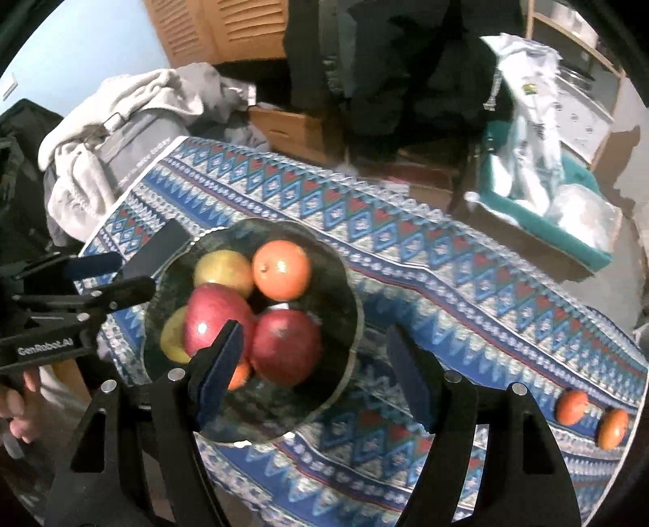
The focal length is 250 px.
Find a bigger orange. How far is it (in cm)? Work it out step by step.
Position in the image: (280, 264)
Edges: (281, 240), (281, 301)
Size in the image = 301 - 240 = 61 px
Physical size: about 6.1 cm
Distance = focal length * physical size / size in the image = 250 * 6.1 / 61 = 25.0 cm
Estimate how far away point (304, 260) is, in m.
0.247
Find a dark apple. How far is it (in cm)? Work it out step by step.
Position in the image: (287, 346)
Edges: (252, 341), (321, 354)
Size in the image = sqrt((321 - 252)^2 + (354 - 341)^2) = 70 px
Physical size: about 5.9 cm
Distance = focal length * physical size / size in the image = 250 * 5.9 / 70 = 21.1 cm
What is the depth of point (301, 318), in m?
0.213
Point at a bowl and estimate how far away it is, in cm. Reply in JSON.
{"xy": [258, 412], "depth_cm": 21.9}
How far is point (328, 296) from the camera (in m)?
0.244
